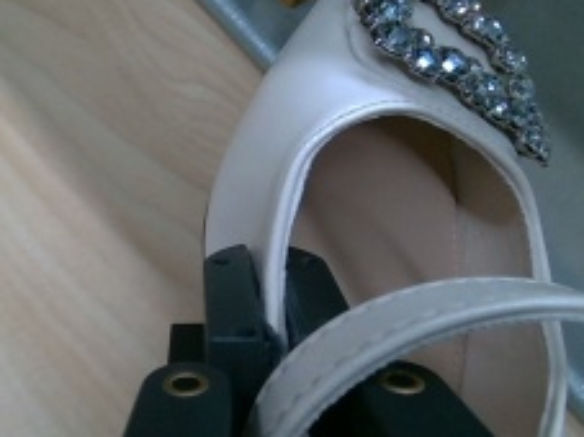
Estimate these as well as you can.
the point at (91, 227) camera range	7.0 in
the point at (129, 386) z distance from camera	6.3 in
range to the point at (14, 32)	7.9 in
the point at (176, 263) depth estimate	7.1 in
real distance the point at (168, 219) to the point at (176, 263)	0.6 in
